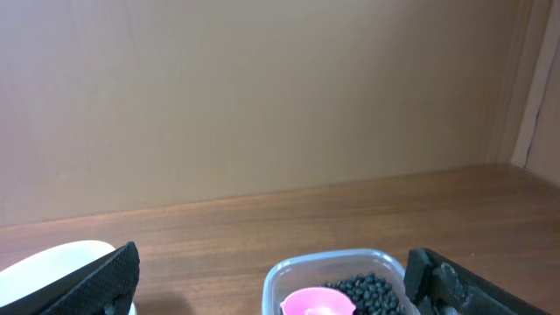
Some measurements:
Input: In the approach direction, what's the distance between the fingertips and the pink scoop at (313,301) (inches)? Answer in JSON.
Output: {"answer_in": 6.1}
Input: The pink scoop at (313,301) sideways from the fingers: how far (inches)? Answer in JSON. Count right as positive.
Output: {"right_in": 1.6}
